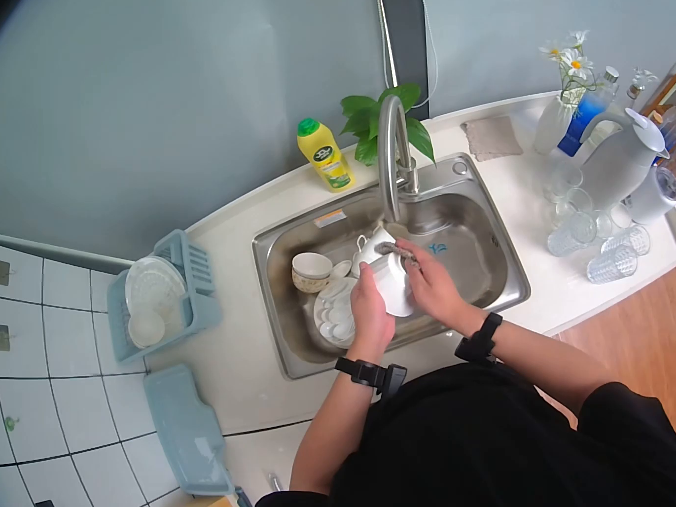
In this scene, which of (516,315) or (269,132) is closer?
(516,315)

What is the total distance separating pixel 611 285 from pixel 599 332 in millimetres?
903

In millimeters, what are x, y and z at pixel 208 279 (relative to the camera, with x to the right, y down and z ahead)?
(-364, 64, 788)

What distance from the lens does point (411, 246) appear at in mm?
482

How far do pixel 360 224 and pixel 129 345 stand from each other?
2.803 ft

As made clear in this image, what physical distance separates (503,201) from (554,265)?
0.640ft

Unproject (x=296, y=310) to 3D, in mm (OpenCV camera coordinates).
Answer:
(-125, 167, 889)

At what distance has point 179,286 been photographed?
29.50 inches

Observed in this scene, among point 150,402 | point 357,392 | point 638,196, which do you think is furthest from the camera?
point 150,402

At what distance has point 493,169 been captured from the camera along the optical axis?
2.136 ft

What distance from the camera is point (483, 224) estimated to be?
69.2 cm

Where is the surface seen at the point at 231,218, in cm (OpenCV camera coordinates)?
(-30.4, -10.1, 81.8)

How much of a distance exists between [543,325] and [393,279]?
0.366 meters

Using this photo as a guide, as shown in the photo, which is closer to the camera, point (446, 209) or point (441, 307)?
point (441, 307)

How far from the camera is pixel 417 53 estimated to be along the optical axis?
1.873 ft

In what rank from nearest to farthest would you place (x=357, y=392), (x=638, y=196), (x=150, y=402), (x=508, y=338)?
(x=508, y=338) → (x=357, y=392) → (x=638, y=196) → (x=150, y=402)

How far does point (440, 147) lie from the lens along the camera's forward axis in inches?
28.09

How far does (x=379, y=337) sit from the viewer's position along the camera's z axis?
45.1 centimetres

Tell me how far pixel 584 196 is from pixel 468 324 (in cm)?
42.2

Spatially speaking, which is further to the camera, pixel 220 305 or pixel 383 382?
pixel 220 305

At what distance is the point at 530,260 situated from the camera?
0.588 meters

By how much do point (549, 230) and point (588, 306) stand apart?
20.5cm

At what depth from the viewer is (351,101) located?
1.896 feet
